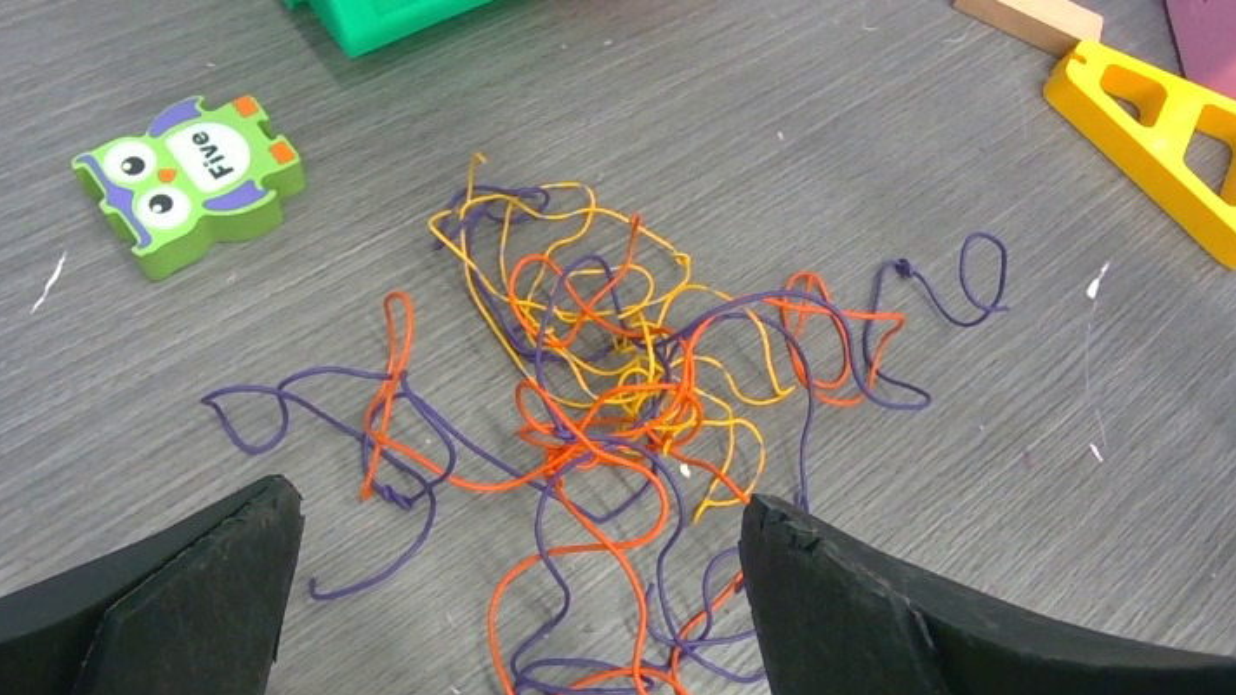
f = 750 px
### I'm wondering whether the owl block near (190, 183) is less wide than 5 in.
Yes.

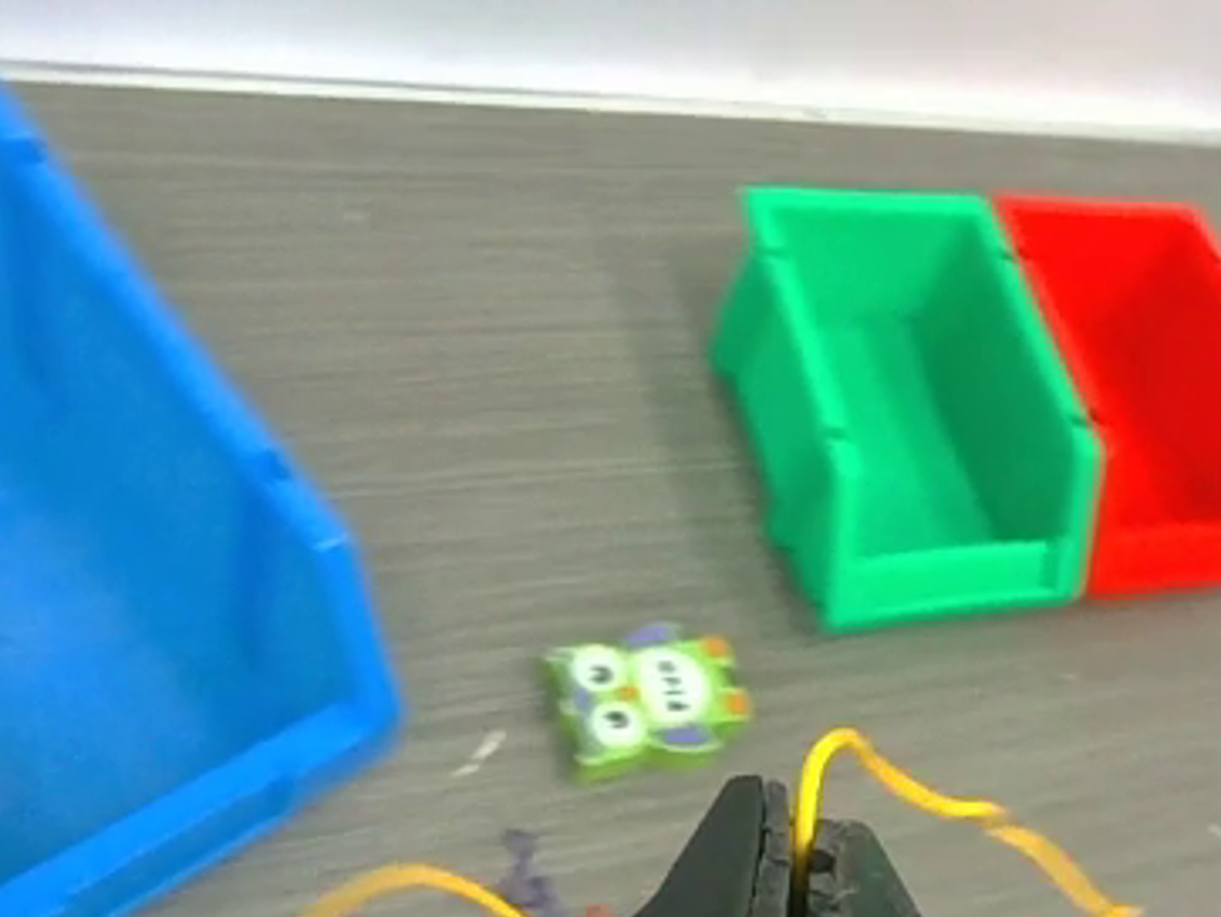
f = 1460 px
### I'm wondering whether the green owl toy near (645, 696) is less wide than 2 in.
No.

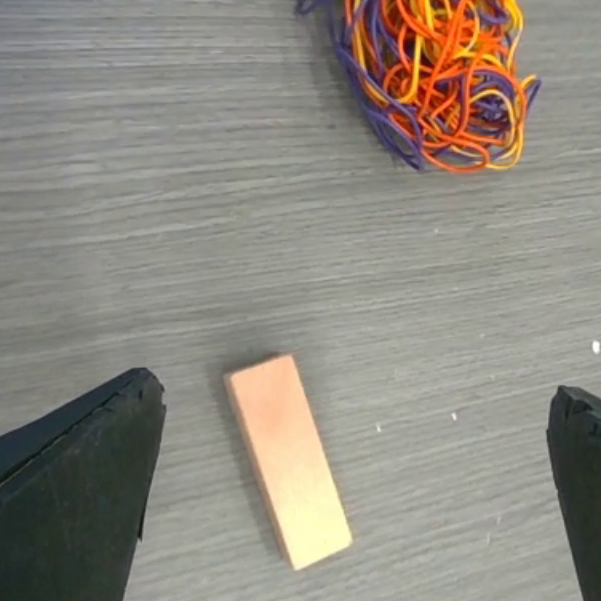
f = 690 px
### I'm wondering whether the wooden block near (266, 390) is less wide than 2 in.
Yes.

